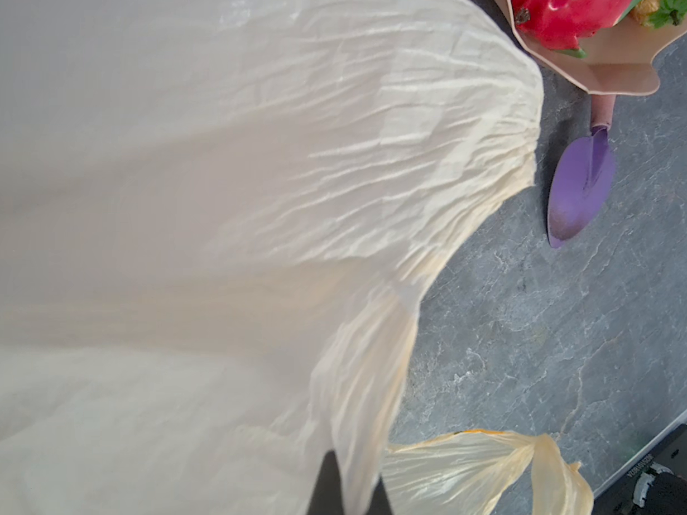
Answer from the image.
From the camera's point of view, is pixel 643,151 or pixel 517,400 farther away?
Pixel 643,151
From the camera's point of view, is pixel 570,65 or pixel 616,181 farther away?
Pixel 616,181
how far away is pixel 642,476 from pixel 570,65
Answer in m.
0.426 m
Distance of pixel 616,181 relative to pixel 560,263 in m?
0.119 m
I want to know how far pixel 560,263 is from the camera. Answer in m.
0.386 m
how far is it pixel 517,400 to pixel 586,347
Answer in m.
0.105 m
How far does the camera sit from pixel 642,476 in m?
0.429 m
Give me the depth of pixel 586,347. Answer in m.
0.406 m
